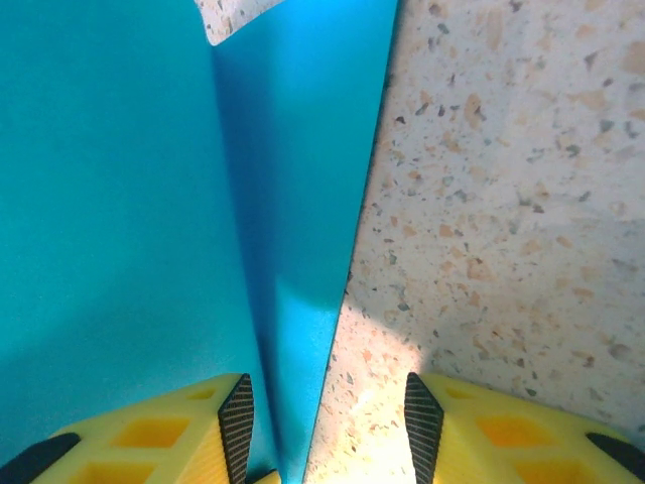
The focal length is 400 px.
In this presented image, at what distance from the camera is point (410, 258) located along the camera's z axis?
89mm

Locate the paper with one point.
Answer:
(121,202)

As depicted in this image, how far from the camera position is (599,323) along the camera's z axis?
62 mm

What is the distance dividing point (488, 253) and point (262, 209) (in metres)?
0.069

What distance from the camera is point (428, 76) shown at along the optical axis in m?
0.075

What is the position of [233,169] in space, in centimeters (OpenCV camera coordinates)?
(-2.8, -2.3, 12.1)

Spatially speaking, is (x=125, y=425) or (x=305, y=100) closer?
(x=125, y=425)

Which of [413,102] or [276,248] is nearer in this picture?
[413,102]

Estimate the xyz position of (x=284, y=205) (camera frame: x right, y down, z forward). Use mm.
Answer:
(-11, -12, 115)

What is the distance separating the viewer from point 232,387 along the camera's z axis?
0.262ft

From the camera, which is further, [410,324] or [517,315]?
[410,324]

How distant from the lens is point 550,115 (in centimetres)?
6.1

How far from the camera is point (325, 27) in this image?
9.0cm

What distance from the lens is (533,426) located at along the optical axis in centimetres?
6.6

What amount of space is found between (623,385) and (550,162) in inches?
1.46

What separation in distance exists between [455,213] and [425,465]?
0.051m

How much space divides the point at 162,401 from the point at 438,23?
0.086 m

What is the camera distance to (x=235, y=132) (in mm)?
118
